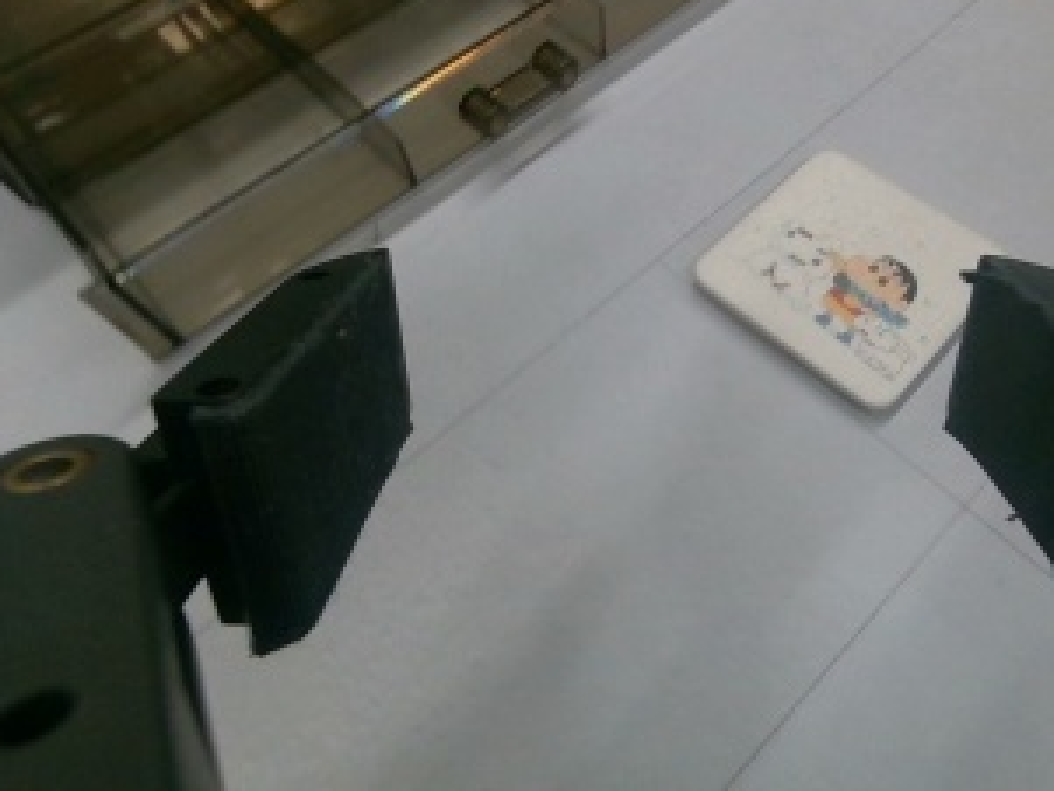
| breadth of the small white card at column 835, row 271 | 5.6 cm |
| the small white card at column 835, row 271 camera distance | 18.4 cm |
